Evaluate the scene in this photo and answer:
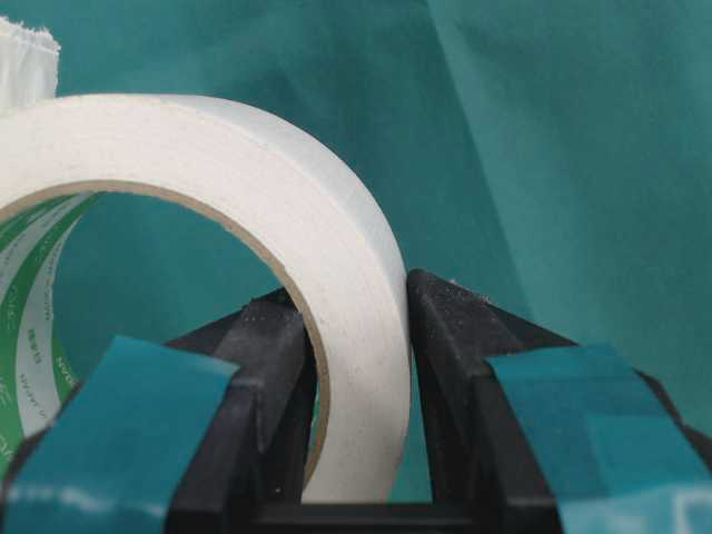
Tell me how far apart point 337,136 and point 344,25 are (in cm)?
4.8

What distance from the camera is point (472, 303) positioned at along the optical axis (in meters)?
0.12

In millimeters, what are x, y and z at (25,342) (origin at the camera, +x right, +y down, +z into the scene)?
(-75, 19, 166)

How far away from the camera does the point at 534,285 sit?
30.0 cm

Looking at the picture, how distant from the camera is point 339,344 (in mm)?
123

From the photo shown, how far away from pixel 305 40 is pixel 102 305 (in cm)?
14.9

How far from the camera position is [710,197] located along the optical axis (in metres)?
0.29

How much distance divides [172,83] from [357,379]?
24.1 cm

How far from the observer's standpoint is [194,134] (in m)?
0.12

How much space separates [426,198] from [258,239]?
7.78 inches

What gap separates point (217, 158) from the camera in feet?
0.38

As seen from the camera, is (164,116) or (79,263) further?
(79,263)

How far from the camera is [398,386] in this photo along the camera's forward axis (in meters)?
0.12

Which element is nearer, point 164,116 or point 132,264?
point 164,116

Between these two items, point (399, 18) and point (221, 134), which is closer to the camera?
point (221, 134)

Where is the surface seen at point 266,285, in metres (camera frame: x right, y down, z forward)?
(-0.034, 0.010, 0.309)

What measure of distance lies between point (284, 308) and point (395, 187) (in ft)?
0.64

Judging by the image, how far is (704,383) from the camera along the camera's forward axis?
0.964 feet

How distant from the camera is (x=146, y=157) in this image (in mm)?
116

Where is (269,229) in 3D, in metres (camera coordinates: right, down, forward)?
(-0.012, -0.005, 0.119)

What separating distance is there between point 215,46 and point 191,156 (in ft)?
0.73
